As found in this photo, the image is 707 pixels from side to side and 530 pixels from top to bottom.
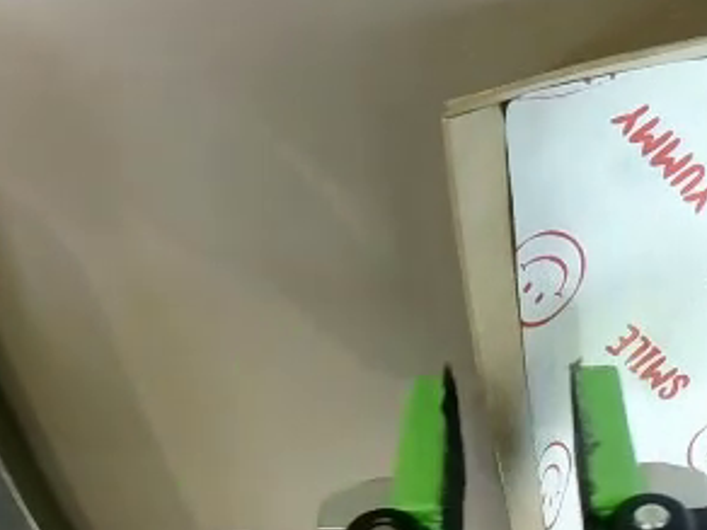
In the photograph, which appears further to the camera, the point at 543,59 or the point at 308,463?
the point at 308,463

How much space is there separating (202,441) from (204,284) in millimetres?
39

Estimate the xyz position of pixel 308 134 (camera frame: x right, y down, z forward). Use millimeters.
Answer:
(-8, -23, 153)

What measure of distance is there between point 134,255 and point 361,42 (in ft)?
0.202

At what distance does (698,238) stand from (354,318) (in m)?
0.067

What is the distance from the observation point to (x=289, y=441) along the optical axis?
0.605ft

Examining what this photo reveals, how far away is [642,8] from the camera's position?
13.6cm

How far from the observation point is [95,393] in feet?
0.606

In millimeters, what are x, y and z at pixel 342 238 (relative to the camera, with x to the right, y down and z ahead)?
(-2, -5, 161)

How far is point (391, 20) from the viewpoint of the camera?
142mm

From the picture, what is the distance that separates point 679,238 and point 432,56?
56 millimetres

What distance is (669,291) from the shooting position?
0.518ft

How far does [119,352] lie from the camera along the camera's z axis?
179mm

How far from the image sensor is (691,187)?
0.485 feet

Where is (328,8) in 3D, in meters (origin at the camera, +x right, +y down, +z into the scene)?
(-0.005, -0.043, 0.143)

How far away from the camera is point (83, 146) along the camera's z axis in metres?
0.159

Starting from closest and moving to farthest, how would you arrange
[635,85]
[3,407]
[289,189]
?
[635,85] < [289,189] < [3,407]

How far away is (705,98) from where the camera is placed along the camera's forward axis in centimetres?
13.8

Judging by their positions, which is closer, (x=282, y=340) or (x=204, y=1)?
(x=204, y=1)

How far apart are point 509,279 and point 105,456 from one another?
0.337 ft

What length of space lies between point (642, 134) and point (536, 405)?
0.056m

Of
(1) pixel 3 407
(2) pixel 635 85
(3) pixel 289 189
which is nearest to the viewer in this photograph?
(2) pixel 635 85

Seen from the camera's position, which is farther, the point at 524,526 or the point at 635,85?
the point at 524,526
